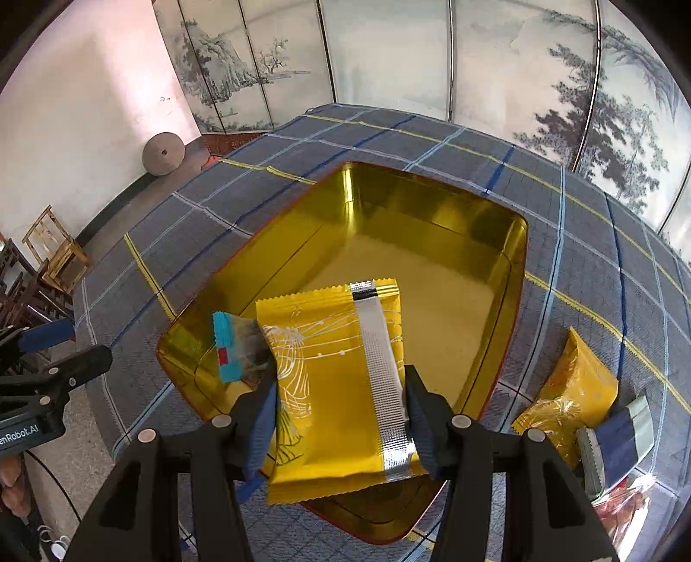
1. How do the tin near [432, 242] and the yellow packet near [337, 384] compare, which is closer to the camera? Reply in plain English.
I'd say the yellow packet.
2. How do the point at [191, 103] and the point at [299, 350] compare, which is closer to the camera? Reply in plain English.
I'd say the point at [299, 350].
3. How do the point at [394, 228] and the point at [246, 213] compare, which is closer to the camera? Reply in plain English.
I'd say the point at [394, 228].
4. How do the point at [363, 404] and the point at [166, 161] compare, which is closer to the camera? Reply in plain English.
I'd say the point at [363, 404].
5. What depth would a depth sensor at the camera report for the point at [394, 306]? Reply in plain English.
The camera is 4.9 inches from the point at [394, 306].
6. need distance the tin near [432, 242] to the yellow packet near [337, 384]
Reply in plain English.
The distance is about 6.6 inches.
